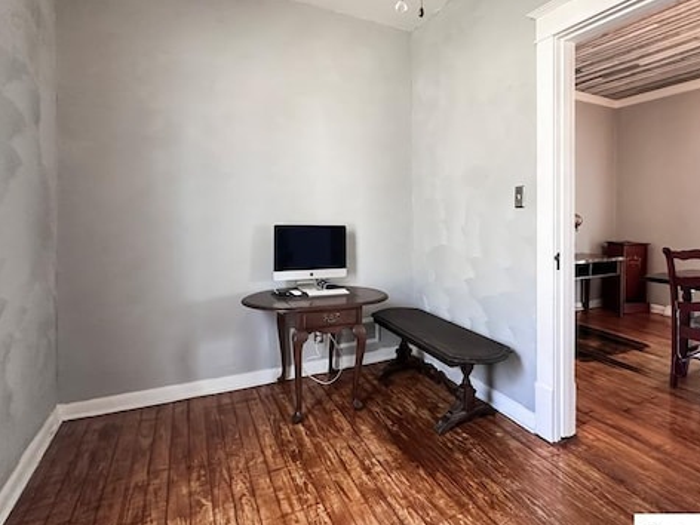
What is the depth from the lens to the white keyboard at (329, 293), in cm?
263.1
